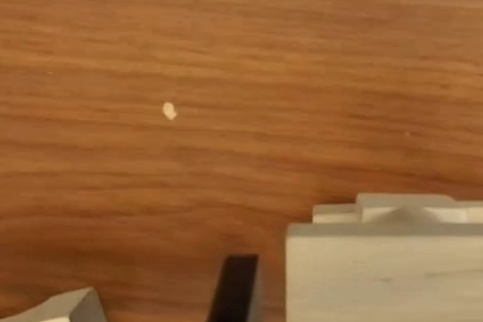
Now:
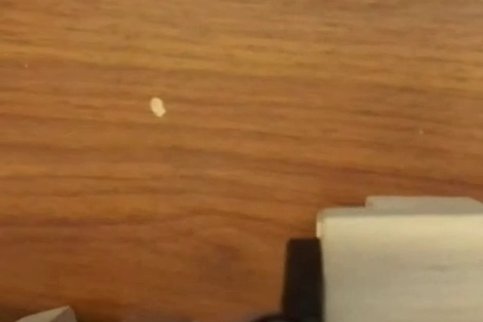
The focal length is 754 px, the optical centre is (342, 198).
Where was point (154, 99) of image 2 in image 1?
[166, 103]
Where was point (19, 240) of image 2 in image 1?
[47, 228]
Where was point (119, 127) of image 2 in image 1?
[136, 128]
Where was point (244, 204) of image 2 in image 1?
[248, 197]
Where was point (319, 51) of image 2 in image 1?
[316, 61]
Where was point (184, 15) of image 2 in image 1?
[193, 28]
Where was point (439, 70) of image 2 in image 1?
[425, 78]
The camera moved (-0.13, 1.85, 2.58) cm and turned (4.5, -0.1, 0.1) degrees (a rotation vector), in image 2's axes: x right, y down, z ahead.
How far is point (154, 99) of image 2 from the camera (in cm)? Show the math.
Match in image 1: (166, 103)
Lens distortion: small
Without the rotation = (166, 103) rotated by (-4.5, 0.1, -0.1) degrees = (168, 163)
Parallax in y = 163 − 99 = 64 px
Pixels from centre = 163 − 198 = -35 px
Depth = (focal length × move down − pixels from centre × move ahead) / parallax = (754 × 1.85 − (-35) × 2.58) / 64 = (1394.9 − (-90.3)) / 64 = 1485.2 / 64 = 23.2 cm
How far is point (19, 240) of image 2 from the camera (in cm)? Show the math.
Match in image 1: (47, 228)
Lens distortion: small
Without the rotation = (47, 228) rotated by (-4.5, 0.1, -0.1) degrees = (47, 288)
Parallax in y = 288 − 240 = 48 px
Pixels from centre = 288 − 198 = 90 px
Depth = (focal length × move down − pixels from centre × move ahead) / parallax = (754 × 1.85 − 90 × 2.58) / 48 = (1394.9 − 232.2) / 48 = 1162.7 / 48 = 24.2 cm
